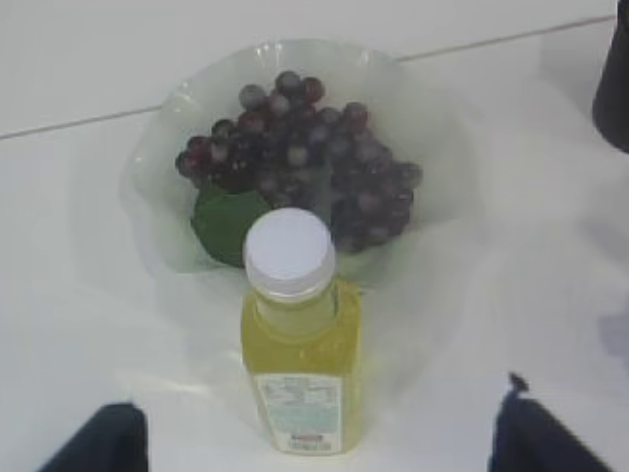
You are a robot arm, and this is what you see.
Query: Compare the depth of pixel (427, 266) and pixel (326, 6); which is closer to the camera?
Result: pixel (427, 266)
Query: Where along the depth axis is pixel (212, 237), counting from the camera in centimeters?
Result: 60.9 cm
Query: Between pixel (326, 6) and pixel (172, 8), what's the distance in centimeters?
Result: 12.8 cm
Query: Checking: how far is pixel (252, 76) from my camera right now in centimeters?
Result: 67.1 cm
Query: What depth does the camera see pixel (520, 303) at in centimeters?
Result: 62.1 cm
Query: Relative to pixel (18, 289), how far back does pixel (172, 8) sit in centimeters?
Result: 13.0 cm
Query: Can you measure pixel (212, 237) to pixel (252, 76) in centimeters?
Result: 13.2 cm
